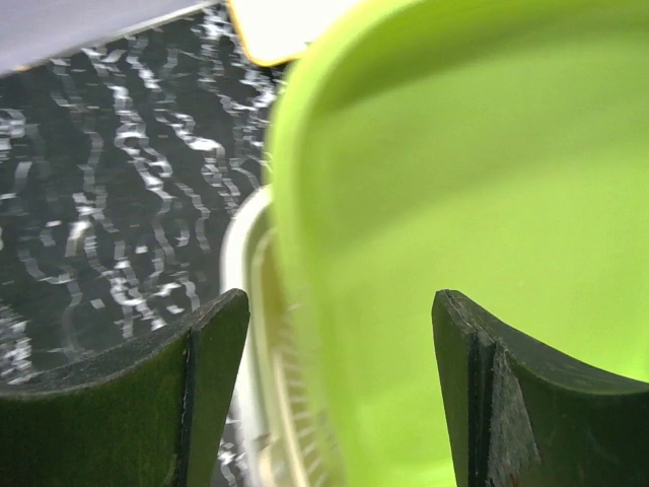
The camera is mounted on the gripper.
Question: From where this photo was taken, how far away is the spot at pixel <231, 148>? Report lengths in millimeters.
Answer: Roughly 457 mm

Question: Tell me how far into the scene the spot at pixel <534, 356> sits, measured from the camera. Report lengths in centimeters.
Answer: Roughly 8.3 cm

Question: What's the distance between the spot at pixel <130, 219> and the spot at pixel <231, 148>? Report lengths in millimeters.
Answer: Roughly 119 mm

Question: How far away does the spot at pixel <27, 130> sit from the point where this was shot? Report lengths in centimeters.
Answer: Roughly 47.6 cm

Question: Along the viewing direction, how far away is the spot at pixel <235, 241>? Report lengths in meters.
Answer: Roughly 0.208 m

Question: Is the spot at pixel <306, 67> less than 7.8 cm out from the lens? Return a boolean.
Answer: False

